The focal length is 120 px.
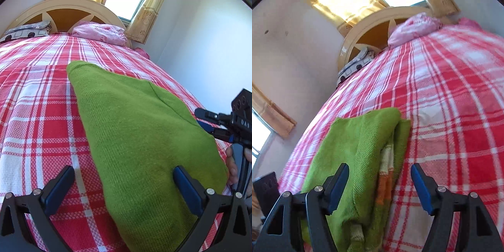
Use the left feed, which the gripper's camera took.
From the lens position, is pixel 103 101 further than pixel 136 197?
Yes

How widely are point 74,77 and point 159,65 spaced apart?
6.623 feet

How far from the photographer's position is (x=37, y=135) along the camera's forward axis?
0.371ft

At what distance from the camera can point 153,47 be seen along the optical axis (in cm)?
160.2

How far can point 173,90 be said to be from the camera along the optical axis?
0.434 metres

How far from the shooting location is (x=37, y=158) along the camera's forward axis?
9.6 centimetres

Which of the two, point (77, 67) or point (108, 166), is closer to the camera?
point (108, 166)

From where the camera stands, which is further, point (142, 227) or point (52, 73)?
point (52, 73)

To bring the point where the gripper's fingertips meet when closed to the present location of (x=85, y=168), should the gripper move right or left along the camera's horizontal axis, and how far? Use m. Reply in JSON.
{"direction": "left", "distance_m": 0.039}

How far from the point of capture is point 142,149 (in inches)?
3.71

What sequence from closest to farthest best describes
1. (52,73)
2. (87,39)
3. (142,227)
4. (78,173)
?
(142,227) < (78,173) < (52,73) < (87,39)

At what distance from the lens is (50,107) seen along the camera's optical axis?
0.152 m

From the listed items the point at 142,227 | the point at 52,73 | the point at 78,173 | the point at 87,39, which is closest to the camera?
the point at 142,227

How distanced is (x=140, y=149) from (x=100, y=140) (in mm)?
33

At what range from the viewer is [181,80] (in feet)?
4.791

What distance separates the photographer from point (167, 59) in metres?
1.637

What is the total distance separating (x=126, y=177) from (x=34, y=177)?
0.089 metres

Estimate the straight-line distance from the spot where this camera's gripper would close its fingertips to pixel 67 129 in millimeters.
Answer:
81

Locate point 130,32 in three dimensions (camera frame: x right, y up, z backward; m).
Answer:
(0.067, 1.251, -1.215)

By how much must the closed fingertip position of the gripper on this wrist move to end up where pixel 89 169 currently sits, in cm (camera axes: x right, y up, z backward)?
(-3.6, -0.4, 1.3)

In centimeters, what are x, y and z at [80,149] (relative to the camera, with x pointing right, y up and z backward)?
(-5.2, -2.7, -12.8)

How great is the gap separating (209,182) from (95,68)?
24.4cm

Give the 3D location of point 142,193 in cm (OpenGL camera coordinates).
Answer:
(1.1, -4.7, -7.2)

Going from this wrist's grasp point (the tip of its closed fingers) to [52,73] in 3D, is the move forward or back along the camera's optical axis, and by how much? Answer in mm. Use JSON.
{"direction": "forward", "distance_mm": 84}

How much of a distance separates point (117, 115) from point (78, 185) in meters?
0.078

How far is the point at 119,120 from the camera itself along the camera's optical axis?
0.105 meters

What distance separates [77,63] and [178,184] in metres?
0.241
